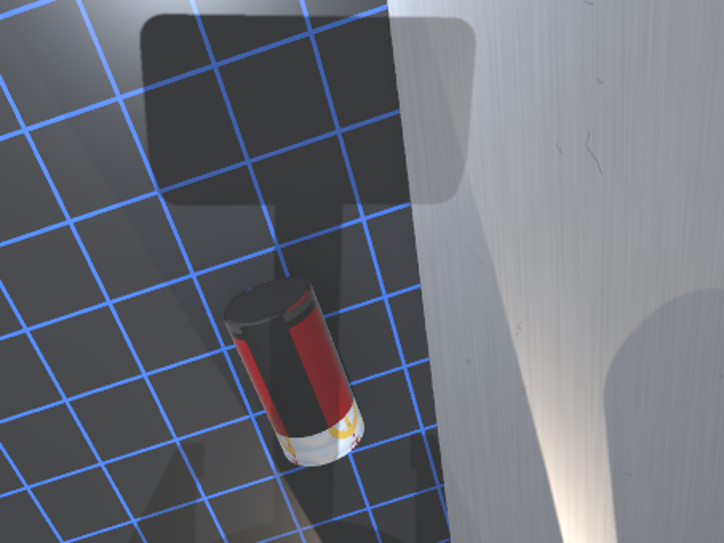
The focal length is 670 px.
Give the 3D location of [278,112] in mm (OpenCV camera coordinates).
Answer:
(-22, -42, 177)

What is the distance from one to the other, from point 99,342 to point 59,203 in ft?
0.140

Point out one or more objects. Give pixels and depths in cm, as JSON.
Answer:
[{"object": "battery", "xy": [296, 369], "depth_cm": 17.7}]

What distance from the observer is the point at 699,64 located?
19.3 centimetres

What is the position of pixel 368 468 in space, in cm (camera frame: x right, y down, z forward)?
(0.2, 6.8, 22.5)

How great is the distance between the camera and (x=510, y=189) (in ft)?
0.645

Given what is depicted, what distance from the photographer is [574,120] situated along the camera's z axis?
0.193 m

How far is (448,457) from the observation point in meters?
0.228

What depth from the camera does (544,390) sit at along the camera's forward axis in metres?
0.225

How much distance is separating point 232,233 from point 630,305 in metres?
0.127

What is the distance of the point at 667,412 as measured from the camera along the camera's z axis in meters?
0.237

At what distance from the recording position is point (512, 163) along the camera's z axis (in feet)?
0.636

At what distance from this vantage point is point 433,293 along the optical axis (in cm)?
20.4
